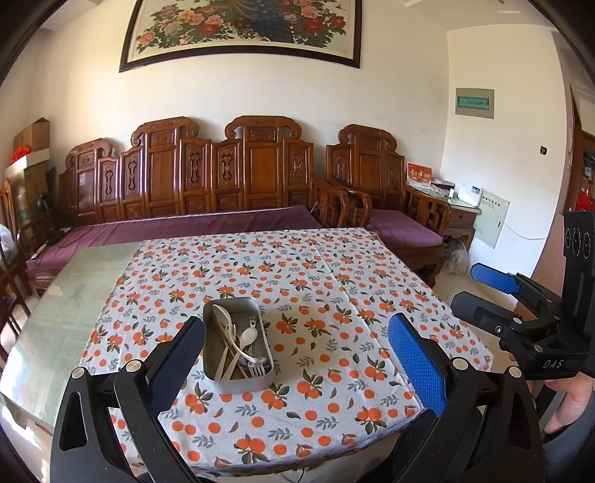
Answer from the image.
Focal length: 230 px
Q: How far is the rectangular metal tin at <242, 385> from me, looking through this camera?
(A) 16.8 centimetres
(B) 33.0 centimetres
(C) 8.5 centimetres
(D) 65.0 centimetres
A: B
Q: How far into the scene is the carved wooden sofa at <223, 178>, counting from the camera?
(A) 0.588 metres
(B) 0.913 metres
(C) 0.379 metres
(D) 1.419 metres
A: D
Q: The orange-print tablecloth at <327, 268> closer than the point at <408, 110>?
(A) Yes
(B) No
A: A
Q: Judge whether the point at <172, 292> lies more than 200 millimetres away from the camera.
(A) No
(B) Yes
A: B
